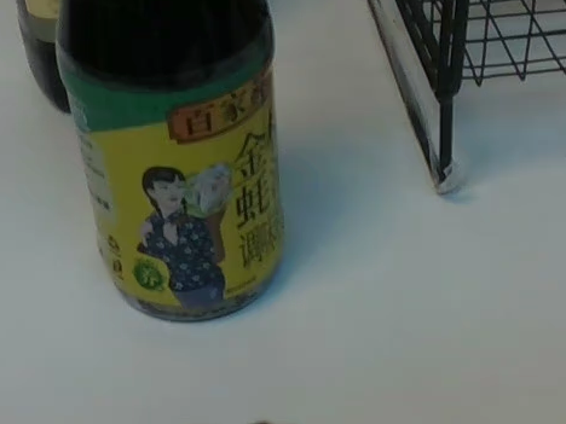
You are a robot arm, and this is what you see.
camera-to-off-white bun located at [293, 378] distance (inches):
no off-white bun in view
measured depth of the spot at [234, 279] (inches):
13
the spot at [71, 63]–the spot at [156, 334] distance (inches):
4
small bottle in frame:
yes
